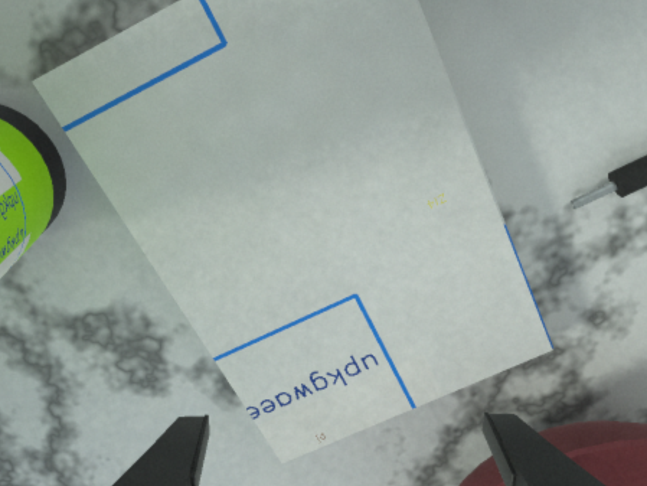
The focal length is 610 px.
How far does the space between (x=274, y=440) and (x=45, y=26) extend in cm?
18.5

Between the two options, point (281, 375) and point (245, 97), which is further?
point (281, 375)

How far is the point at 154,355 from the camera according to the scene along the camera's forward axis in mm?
261

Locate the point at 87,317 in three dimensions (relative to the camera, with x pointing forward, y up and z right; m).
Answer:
(0.252, -0.031, -0.098)

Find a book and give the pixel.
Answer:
[306, 198]

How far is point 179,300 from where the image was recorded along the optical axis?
0.23 m

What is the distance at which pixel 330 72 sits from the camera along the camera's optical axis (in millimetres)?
206

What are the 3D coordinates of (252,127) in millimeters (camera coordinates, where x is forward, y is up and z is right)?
(211, 40, -24)

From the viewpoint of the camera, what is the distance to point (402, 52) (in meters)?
0.20

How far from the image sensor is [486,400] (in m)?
0.28

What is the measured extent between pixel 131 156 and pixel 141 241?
32 millimetres

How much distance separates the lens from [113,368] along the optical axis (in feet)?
0.86

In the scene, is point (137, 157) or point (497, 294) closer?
point (137, 157)

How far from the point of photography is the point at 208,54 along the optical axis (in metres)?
0.20

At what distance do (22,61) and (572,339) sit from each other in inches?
9.75

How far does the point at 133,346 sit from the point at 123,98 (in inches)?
4.28

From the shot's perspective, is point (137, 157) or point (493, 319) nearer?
point (137, 157)

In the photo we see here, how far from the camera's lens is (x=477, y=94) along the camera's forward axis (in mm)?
228

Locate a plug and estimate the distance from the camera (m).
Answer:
(646,170), 0.234 m
